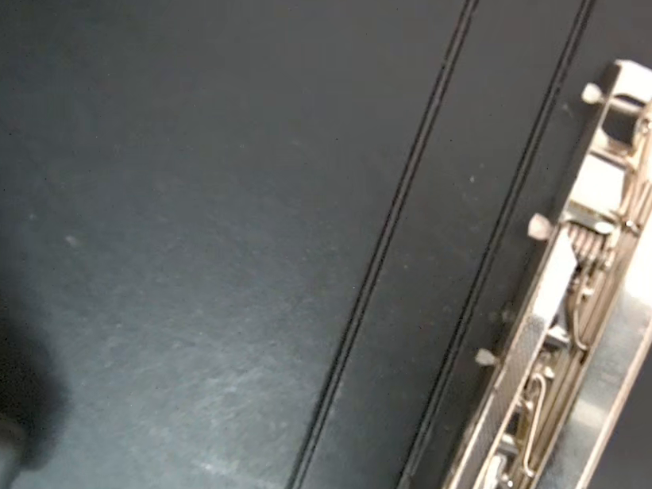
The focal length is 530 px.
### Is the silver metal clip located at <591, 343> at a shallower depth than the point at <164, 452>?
Yes.

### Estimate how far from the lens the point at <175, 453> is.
11.2 centimeters.

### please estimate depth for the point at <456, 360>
10.1 centimeters.

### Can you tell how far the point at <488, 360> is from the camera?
9.8 centimeters.

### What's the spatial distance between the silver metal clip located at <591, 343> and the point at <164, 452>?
8.5 centimeters.

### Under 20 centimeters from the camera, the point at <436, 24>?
Yes.

